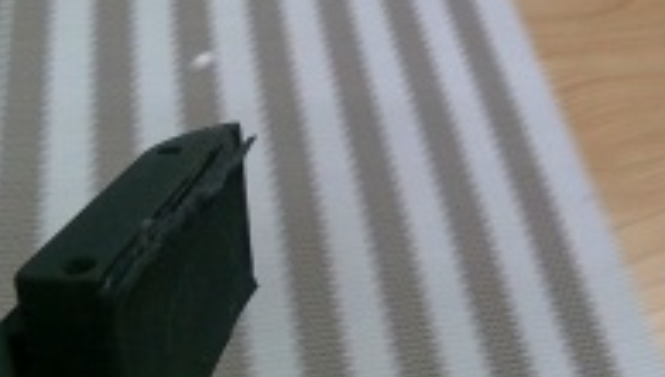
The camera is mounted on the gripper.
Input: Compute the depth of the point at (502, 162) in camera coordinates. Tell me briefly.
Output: Roughly 22.0 centimetres from the viewpoint.
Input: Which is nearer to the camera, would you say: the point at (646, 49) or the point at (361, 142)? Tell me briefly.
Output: Closer: the point at (361, 142)
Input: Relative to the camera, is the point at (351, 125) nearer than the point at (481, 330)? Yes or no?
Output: No.
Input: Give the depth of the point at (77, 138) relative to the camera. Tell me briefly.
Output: It's about 21.0 centimetres away.
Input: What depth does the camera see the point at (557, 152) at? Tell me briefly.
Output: 22.5 centimetres from the camera.
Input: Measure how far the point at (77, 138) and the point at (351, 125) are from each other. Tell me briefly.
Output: Just about 7.3 centimetres.
